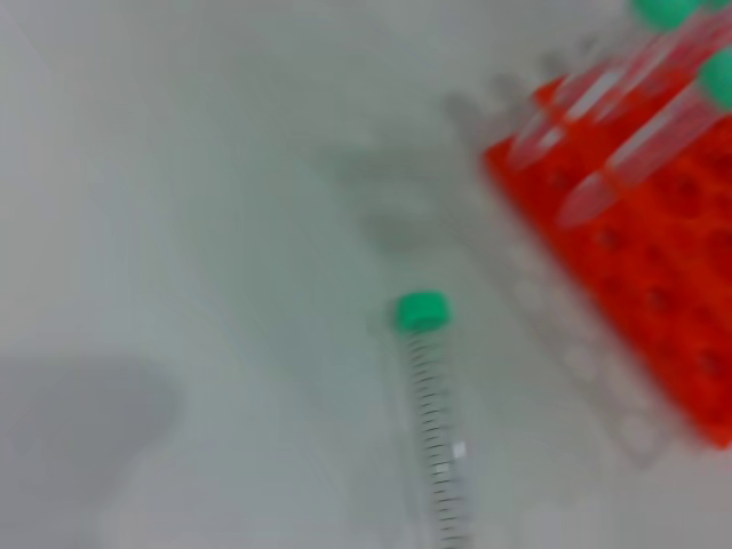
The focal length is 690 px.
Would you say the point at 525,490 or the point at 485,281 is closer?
the point at 525,490

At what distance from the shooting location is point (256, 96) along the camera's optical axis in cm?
31.0

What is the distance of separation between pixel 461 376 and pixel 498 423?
2.4cm

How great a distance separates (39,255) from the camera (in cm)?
25.0

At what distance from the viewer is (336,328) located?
277 millimetres

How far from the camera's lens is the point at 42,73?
0.917 feet

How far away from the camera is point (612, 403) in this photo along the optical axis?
30.8 cm

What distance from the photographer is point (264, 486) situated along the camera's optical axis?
0.244m

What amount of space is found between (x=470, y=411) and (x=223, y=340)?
0.103 metres

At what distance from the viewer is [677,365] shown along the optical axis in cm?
31.4

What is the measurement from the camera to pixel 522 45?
384mm

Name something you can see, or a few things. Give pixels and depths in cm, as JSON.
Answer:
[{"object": "test tube", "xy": [435, 424], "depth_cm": 27.5}]

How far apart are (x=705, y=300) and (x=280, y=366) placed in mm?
167

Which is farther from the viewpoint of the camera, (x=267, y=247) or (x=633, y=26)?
(x=267, y=247)

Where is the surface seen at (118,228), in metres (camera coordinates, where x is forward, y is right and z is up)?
(0.264, -0.090, 0.019)

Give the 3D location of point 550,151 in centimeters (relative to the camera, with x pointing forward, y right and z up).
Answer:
(33.2, 9.1, 6.0)

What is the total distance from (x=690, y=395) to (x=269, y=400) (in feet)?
0.614
